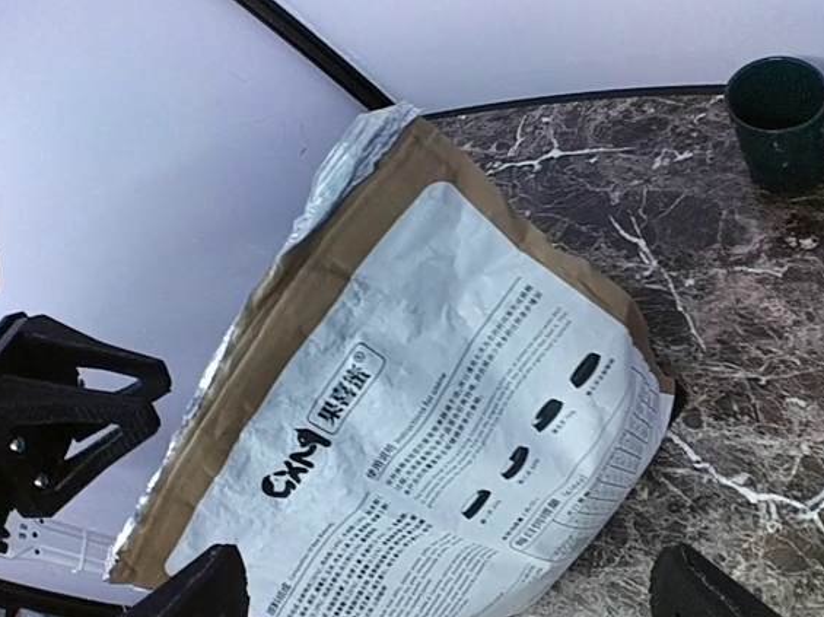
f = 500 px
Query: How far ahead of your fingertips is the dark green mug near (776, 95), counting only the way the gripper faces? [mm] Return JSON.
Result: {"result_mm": 322}
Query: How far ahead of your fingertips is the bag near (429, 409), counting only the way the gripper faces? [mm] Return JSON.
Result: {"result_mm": 115}
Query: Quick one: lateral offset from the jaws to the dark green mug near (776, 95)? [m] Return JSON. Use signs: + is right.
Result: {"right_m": 0.278}
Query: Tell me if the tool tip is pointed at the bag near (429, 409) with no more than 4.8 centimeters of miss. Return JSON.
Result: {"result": true}
